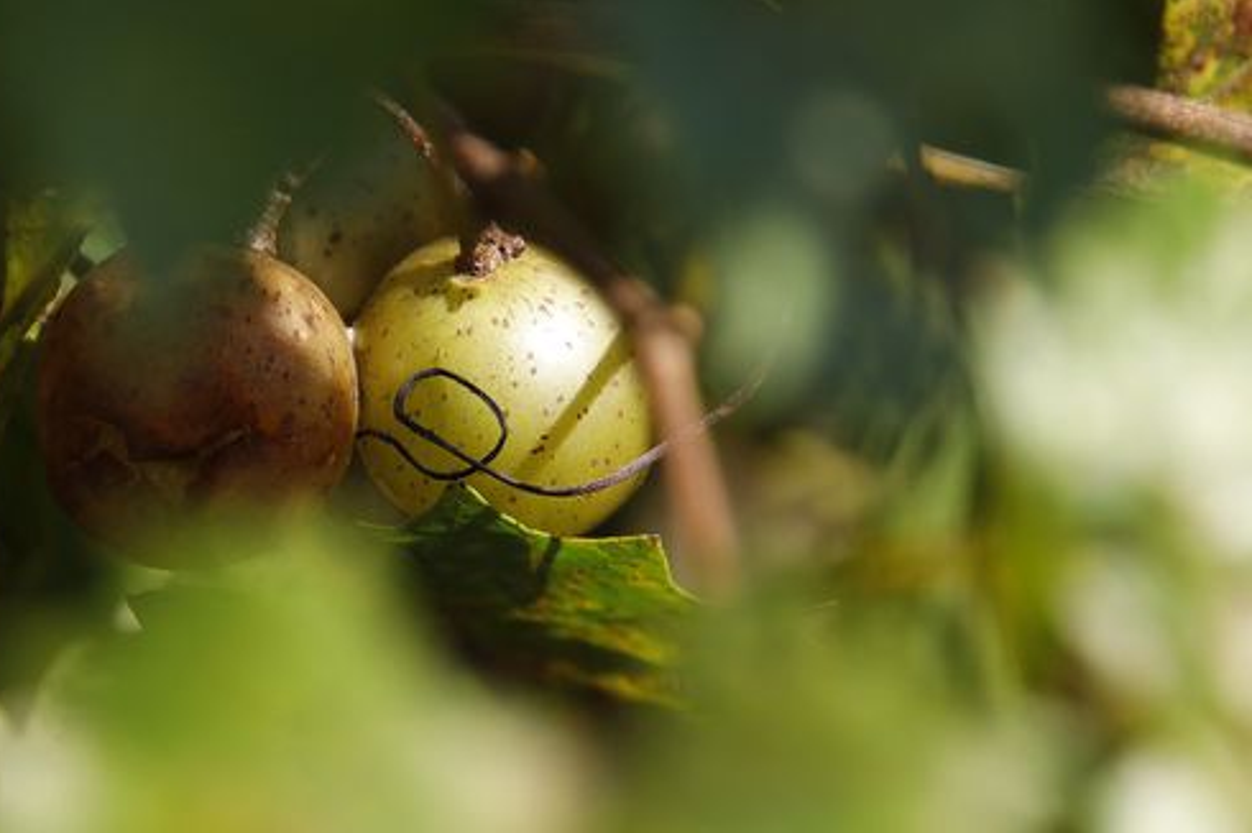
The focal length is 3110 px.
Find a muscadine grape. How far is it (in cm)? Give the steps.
Location: (192, 397)
Endpoints: (47, 466), (343, 325)
Apparent span = sqrt((343 - 47)^2 + (466 - 325)^2) = 328 px
Real span: about 2.4 cm
Distance from the camera = focal length * real span / apparent span = 3110 * 2.4 / 328 = 22.8 cm
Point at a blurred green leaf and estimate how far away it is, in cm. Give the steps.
Location: (553, 599)
Endpoints: (397, 530), (675, 652)
Apparent span = sqrt((675 - 397)^2 + (652 - 530)^2) = 304 px
Real span: about 2.2 cm
Distance from the camera = focal length * real span / apparent span = 3110 * 2.2 / 304 = 22.5 cm
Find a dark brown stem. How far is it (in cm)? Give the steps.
Location: (647, 336)
Endpoints: (443, 106), (739, 565)
Apparent span = sqrt((739 - 443)^2 + (565 - 106)^2) = 546 px
Real span: about 4.1 cm
Distance from the camera = focal length * real span / apparent span = 3110 * 4.1 / 546 = 23.4 cm
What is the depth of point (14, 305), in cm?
23.8
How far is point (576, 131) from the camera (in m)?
0.267
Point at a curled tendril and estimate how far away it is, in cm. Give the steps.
Location: (502, 440)
Endpoints: (358, 435), (752, 394)
Apparent span = sqrt((752 - 358)^2 + (435 - 394)^2) = 396 px
Real span: about 3.1 cm
Distance from the camera = focal length * real span / apparent span = 3110 * 3.1 / 396 = 24.3 cm
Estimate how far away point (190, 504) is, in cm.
23.1
